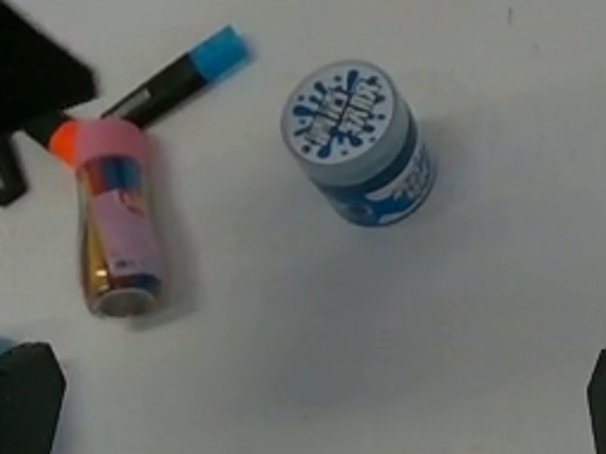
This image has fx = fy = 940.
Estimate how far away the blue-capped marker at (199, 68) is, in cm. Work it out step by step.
Physical span ≈ 9.1 cm
Edges: (124, 117), (243, 40)
Span in pixels = √((243 − 124)² + (117 − 40)²) = 142 px
Distance from the camera = focal length × physical span / span in pixels = 940 × 9.1 / 142 = 60.2 cm
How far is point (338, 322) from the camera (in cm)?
50.3
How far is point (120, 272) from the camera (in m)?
0.512
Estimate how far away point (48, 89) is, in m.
0.365
